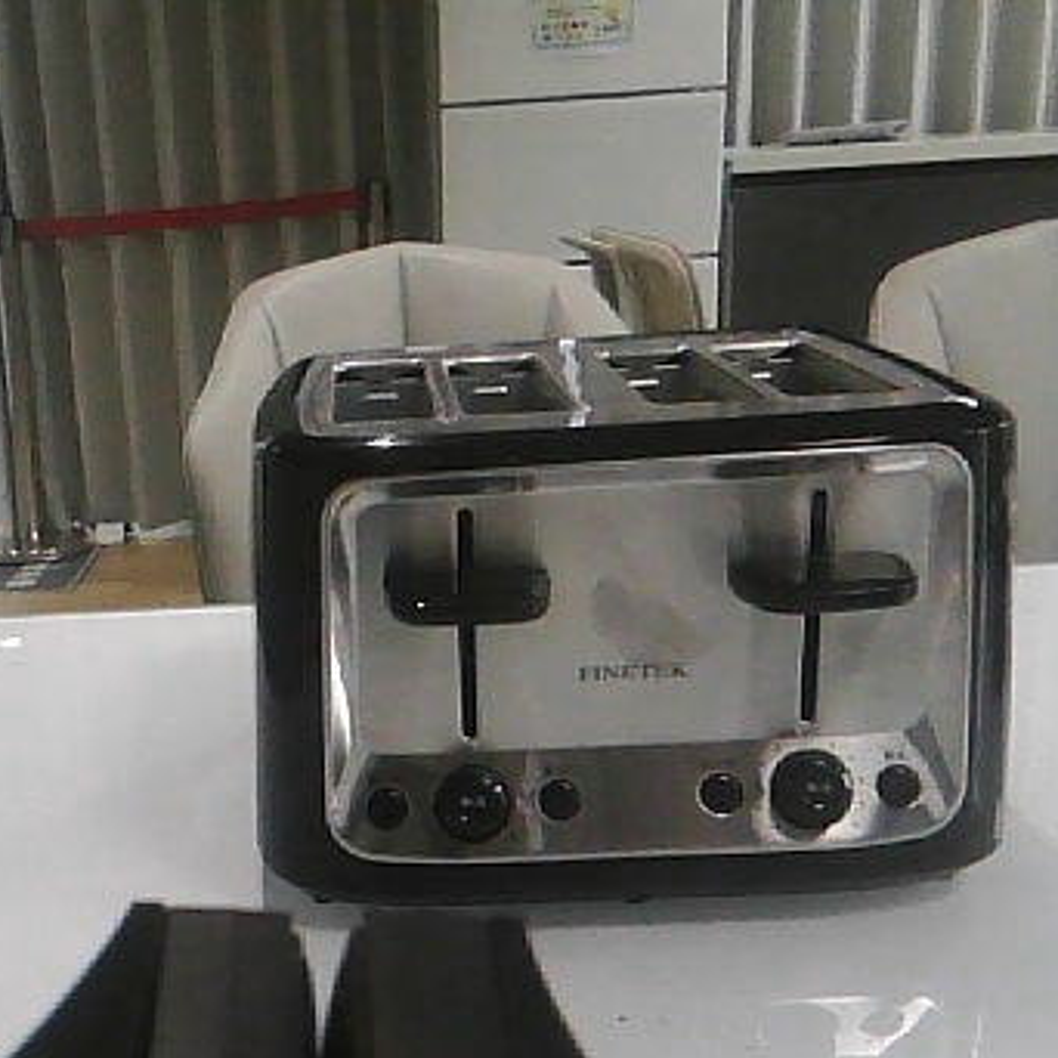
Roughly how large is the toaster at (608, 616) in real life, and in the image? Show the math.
Actual size: about 24.9 cm
Opposite edges: (258, 622), (1007, 611)
Apparent size = sqrt((1007 - 258)^2 + (622 - 611)^2) = 749 px
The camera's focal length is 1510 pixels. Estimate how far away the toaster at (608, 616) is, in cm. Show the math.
Distance = focal length * actual size / apparent size = 1510 * 24.9 / 749 = 50.2 cm
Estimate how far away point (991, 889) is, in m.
0.553
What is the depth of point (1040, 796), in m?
0.625
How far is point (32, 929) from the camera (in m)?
0.565
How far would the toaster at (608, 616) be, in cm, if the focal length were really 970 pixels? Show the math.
Distance = focal length * actual size / apparent size = 970 * 24.9 / 749 = 32.2 cm
